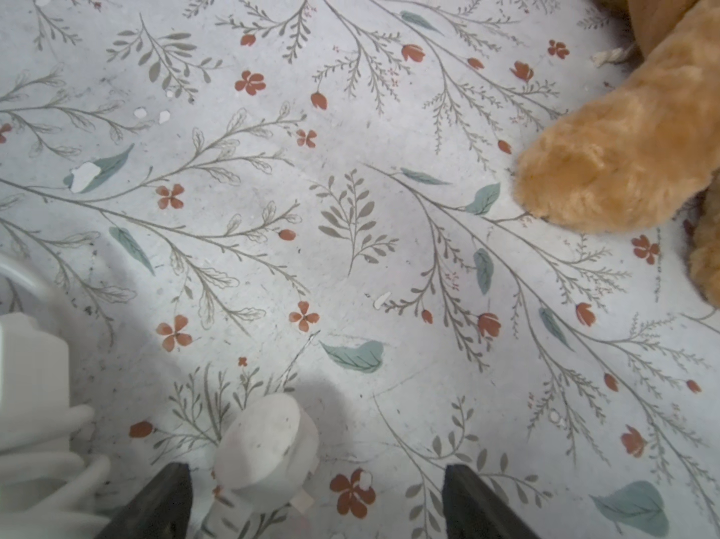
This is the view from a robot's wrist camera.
(1) is the brown plush located at (647, 155) left of the jaws
Yes or no?
Solution: No
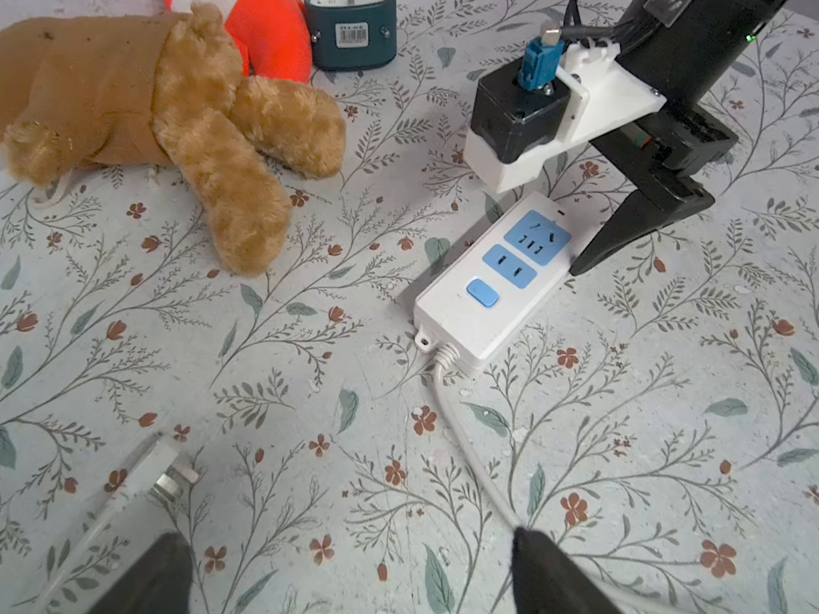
(2) is the plug located at (163, 470) left of the jaws
Yes or no?
Solution: Yes
